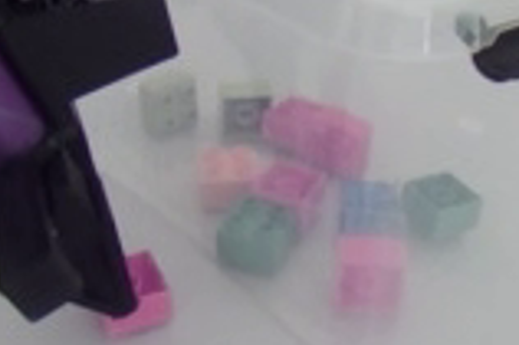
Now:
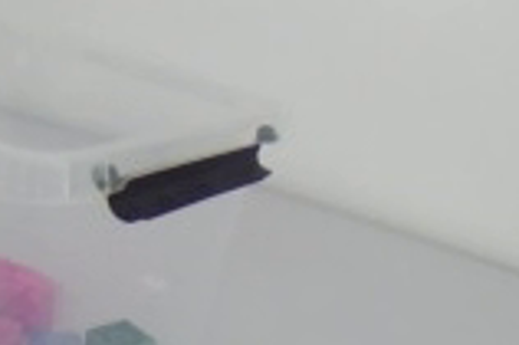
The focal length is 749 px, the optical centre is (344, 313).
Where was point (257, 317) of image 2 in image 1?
out of view
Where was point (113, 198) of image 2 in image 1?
[479, 54]
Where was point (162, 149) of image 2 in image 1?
out of view
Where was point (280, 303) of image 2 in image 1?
out of view
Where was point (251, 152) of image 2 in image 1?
out of view
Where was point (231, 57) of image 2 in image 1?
out of view
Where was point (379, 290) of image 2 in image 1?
out of view
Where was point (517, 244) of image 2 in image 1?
out of view
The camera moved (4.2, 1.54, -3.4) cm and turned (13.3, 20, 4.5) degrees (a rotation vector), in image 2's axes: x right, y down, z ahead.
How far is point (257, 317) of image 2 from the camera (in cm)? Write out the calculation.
Match in image 1: out of view, so can't triangulate
Depth ≈ 54.0 cm
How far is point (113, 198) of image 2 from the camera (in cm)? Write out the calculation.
Match in image 1: (479, 54)
Lens distortion: too large to triangulate
Depth ≈ 26.1 cm
